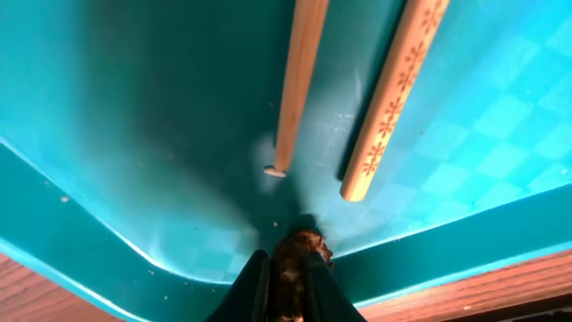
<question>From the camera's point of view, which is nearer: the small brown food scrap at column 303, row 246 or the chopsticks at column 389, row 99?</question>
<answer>chopsticks</answer>
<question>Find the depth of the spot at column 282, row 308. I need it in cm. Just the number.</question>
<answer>8.1</answer>
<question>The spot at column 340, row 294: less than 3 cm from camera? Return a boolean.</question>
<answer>false</answer>
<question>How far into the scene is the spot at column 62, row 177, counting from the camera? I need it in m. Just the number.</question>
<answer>0.084</answer>
